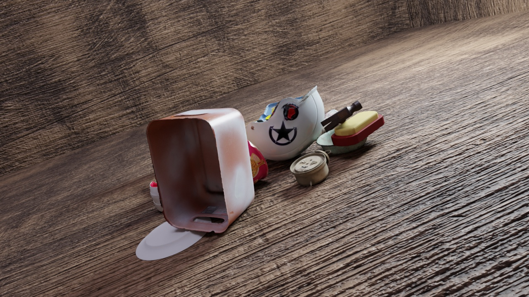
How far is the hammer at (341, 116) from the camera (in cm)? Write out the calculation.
Opposite edges: (324, 127), (361, 104)
Physical span parallel to the image plane ≈ 13.2 cm
Span in the image = √((361 − 324)² + (127 − 104)²) = 44 px
Focal length ≈ 380 px
Depth = focal length × physical span ÷ span in the image = 380 × 13.2 ÷ 44 = 114.0 cm
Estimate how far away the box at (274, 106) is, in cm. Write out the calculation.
Opposite edges: (258, 122), (299, 96)
Physical span parallel to the image plane ≈ 17.8 cm
Span in the image = √((299 − 258)² + (122 − 96)²) = 49 px
Depth = focal length × physical span ÷ span in the image = 380 × 17.8 ÷ 49 = 138.0 cm
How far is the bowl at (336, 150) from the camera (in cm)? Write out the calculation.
Opposite edges: (318, 138), (359, 148)
Physical span parallel to the image plane ≈ 12.3 cm
Span in the image = √((359 − 318)² + (148 − 138)²) = 42 px
Depth = focal length × physical span ÷ span in the image = 380 × 12.3 ÷ 42 = 111.3 cm
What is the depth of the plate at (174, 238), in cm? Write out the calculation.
Opposite edges: (136, 254), (205, 233)
Physical span parallel to the image plane ≈ 17.3 cm
Span in the image = √((205 − 136)² + (254 − 233)²) = 72 px
Depth = focal length × physical span ÷ span in the image = 380 × 17.3 ÷ 72 = 91.3 cm
